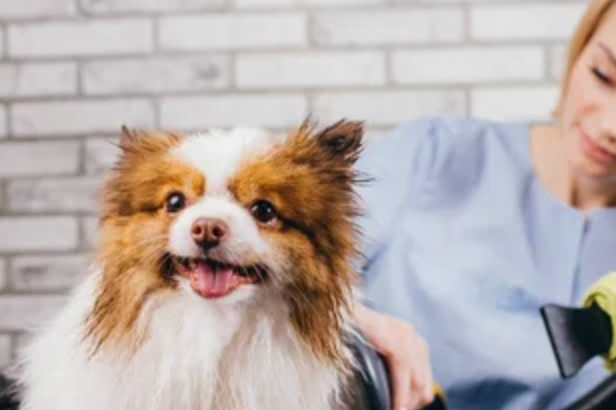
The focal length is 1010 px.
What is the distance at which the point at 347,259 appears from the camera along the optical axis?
0.84 meters

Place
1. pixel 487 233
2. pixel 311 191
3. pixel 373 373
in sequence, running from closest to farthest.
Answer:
pixel 311 191
pixel 373 373
pixel 487 233

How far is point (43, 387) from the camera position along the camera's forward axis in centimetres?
95

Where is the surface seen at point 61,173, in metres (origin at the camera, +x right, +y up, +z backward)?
(-0.46, 0.06, -1.93)

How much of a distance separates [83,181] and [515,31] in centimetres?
84

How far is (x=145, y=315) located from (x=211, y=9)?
1.16m

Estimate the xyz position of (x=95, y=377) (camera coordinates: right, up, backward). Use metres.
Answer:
(-0.18, -0.14, -0.86)

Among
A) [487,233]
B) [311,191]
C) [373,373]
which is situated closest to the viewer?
[311,191]

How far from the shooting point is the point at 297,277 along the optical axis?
0.80m

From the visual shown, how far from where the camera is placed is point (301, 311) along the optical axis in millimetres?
810

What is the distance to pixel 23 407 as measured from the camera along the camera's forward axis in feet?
3.30

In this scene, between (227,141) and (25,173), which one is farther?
(25,173)

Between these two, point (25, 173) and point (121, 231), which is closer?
point (121, 231)

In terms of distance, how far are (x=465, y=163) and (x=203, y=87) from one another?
0.51 m

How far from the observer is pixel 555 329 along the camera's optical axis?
3.66 ft

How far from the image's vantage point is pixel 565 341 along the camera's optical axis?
3.65 feet

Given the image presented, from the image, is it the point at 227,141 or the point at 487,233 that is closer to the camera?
the point at 227,141

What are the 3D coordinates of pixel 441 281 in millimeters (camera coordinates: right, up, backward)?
(220, -125, -1656)

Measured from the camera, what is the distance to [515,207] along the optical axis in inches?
66.3

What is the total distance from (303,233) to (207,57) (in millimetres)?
1136

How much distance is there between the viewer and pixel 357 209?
84 centimetres

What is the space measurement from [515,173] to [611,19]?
0.30 meters

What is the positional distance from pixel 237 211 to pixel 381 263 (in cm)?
94
